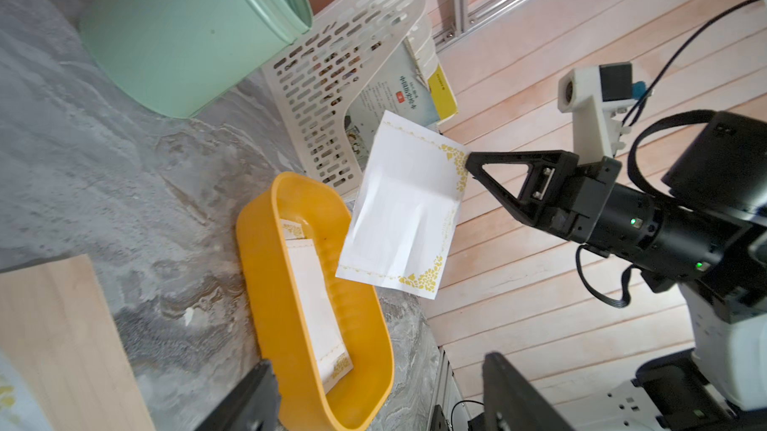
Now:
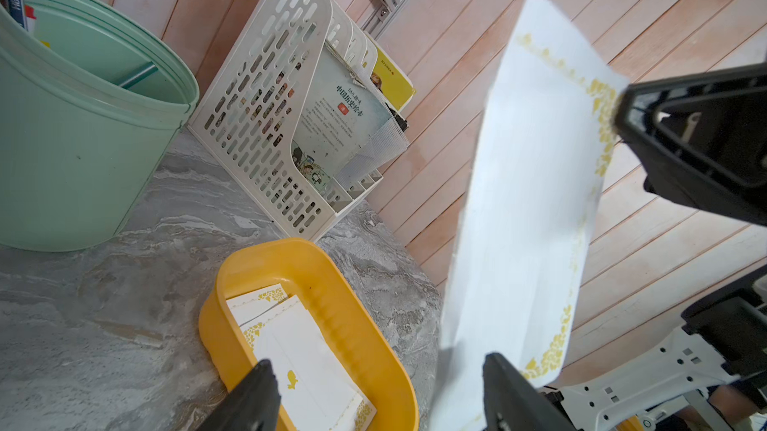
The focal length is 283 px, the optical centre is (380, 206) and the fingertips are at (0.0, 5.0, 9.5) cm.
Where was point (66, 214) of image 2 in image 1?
[173, 77]
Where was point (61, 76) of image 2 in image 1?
out of view
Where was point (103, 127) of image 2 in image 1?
[243, 14]
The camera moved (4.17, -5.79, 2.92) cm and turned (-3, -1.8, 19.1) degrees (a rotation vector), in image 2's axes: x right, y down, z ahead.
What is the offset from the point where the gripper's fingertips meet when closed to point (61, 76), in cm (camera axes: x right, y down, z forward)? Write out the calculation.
Match in image 1: out of view, so can't triangulate
Depth ≈ 15.7 cm
Right of the camera ≈ -17.7 cm
Down from the camera ≈ -6.8 cm
Offset = (right, down, depth) − fingertips = (-17.7, -6.8, 15.7) − (0.0, 5.0, 9.5) = (-17.7, -11.8, 6.2) cm
If I closed now, would that point be between the fingertips? no
